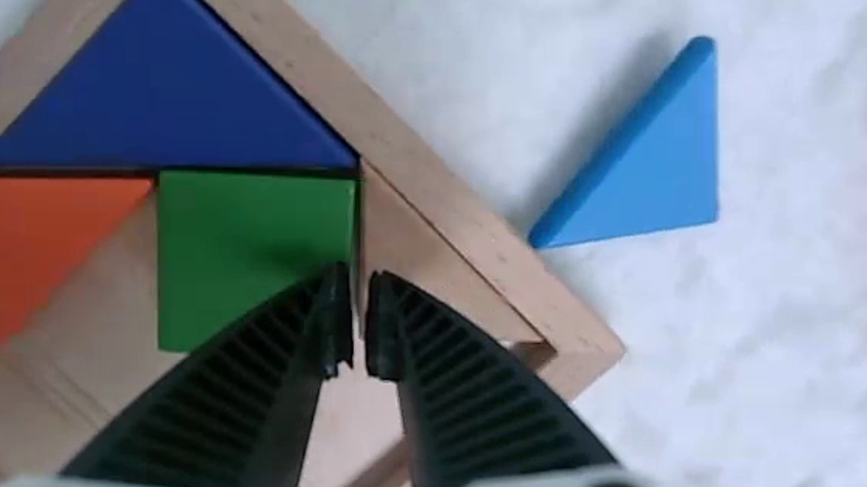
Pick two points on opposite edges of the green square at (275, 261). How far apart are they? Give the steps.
Actual span ~ 3.6 cm
Opposite edges: (158, 261), (354, 261)
Span in the image = 354 - 158 = 196 px
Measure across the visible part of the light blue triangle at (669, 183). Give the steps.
Actual span ~ 2.6 cm
Opposite edges: (610, 130), (713, 222)
Span in the image = sqrt((713 - 610)**2 + (222 - 130)**2) = 138 px
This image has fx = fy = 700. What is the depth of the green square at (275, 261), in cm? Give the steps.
Depth = focal length * actual span / span in the image = 700 * 3.6 / 196 = 12.9 cm
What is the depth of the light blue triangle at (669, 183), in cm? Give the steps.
Depth = focal length * actual span / span in the image = 700 * 2.6 / 138 = 13.2 cm
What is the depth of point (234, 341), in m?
0.104
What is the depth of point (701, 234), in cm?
14.6
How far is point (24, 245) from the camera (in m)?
0.131
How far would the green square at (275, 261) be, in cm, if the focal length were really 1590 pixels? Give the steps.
Depth = focal length * actual span / span in the image = 1590 * 3.6 / 196 = 29.2 cm
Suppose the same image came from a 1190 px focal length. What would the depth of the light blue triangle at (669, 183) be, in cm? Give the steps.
Depth = focal length * actual span / span in the image = 1190 * 2.6 / 138 = 22.4 cm
